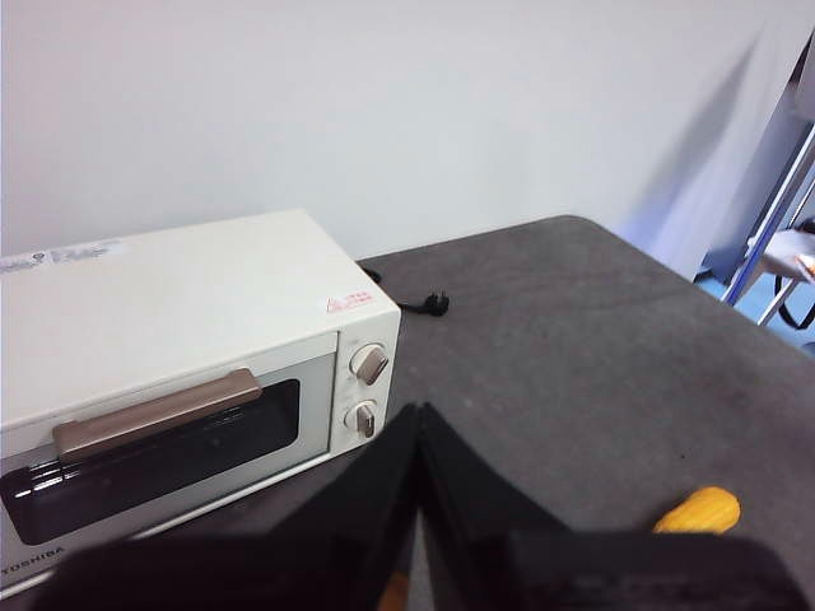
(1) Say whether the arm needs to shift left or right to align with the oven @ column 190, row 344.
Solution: left
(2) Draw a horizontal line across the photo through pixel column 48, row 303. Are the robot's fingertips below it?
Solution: yes
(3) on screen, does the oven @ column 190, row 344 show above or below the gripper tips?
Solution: above
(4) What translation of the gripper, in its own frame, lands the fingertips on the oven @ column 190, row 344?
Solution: left by 0.175 m / down by 0.112 m / forward by 0.302 m
